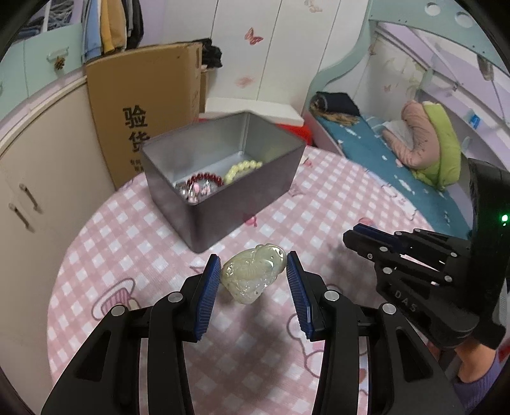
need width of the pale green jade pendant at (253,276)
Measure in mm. Somewhere near 29 millimetres.
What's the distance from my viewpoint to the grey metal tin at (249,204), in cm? Depth: 17.7 centimetres.
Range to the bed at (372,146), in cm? Its depth is about 110.3 centimetres.
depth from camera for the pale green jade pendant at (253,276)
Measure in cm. The depth is 11.1 centimetres.
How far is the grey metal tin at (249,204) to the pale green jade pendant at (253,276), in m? About 0.080 metres apart.
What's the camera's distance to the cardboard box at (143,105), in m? I'd say 0.595 metres.
